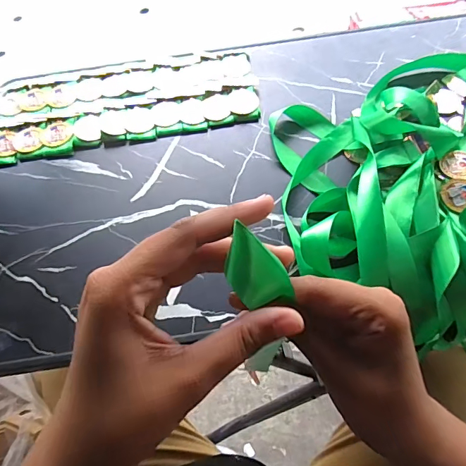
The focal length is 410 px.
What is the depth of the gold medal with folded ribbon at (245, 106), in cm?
50.0
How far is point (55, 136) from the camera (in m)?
0.484
